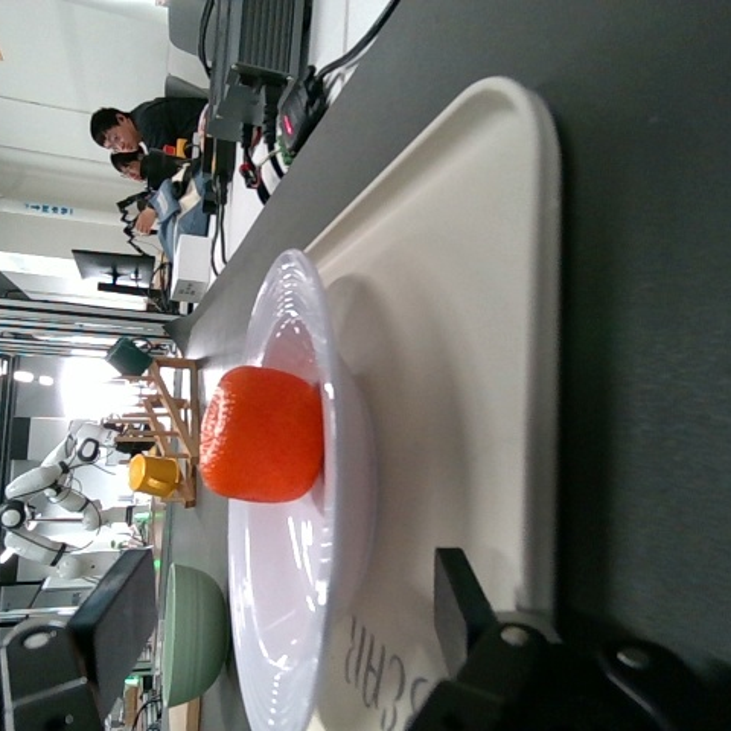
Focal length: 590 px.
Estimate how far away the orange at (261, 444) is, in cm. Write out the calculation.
True size ≈ 6.5 cm
Edge pixels: (261, 367), (261, 501)
Size in the image = 501 - 367 = 134 px
Distance = focal length · true size / size in the image = 590 · 6.5 / 134 = 28.6 cm
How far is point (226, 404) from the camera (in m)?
0.28
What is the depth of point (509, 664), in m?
0.10
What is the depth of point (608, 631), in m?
0.12
